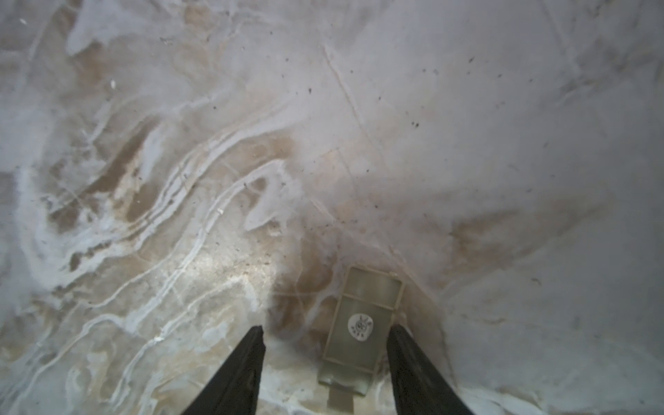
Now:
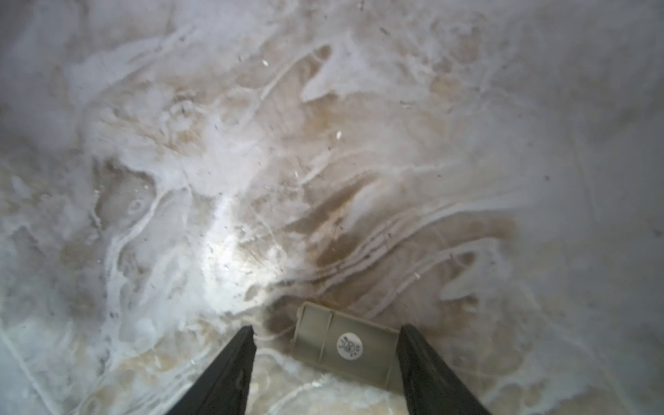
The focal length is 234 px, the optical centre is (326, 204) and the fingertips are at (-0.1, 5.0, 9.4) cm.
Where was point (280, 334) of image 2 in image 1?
[112, 297]
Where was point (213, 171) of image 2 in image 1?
[4, 145]
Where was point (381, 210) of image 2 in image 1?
[172, 153]
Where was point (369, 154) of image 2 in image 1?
[146, 98]
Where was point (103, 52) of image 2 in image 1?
out of view
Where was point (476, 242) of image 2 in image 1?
[264, 167]
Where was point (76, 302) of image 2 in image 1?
out of view
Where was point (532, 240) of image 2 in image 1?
[312, 153]
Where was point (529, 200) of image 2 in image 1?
[300, 115]
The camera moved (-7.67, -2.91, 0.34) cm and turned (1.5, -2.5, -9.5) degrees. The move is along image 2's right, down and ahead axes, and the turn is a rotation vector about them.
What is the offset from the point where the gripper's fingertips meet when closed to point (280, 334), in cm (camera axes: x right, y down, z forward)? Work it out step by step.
Same point in image 1: (112, 297)
Lens distortion: small
Corrected for the turn = (112, 297) rotated by (-1.5, 2.5, 9.5) degrees = (116, 266)
Parallax in x = 116 - 280 = -164 px
Pixels from centre = 116 - 326 = -210 px
Depth = (focal length * move right - pixels from centre * move ahead) / parallax = (234 * (-7.67) - (-210) * 0.34) / (-164) = (-1794.78 - (-71.4)) / (-164) = -1723.38 / (-164) = 10.5 cm
Right of the camera ~ -2.1 cm
Down from the camera ~ 5.4 cm
From the fingertips = (right, down, depth) - fingertips = (-2.1, 5.4, 10.5) - (-0.1, 5.0, 9.4) = (-2.0, 0.4, 1.1) cm
Is that point where the fingertips would close? maybe
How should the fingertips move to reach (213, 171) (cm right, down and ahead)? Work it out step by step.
Same point in image 1: (4, 145)
Lens distortion: small
Corrected for the turn = (4, 145) rotated by (-1.5, 2.5, 9.5) degrees = (47, 106)
Parallax in x = 47 - 213 = -166 px
Pixels from centre = 47 - 326 = -279 px
Depth = (focal length * move right - pixels from centre * move ahead) / parallax = (234 * (-7.67) - (-279) * 0.34) / (-166) = (-1794.78 - (-94.86)) / (-166) = -1699.92 / (-166) = 10.2 cm
Right of the camera = (x - centre x) * depth / focal length = (213 - 326) * 10.2 / 234 = -4.9 cm
Down from the camera = (y - centre y) * depth / focal length = (171 - 204) * 10.2 / 234 = -1.4 cm
From the fingertips = (right, down, depth) - fingertips = (-4.9, -1.4, 10.2) - (-0.1, 5.0, 9.4) = (-4.8, -6.4, 0.8) cm
Is that point where the fingertips would close? no
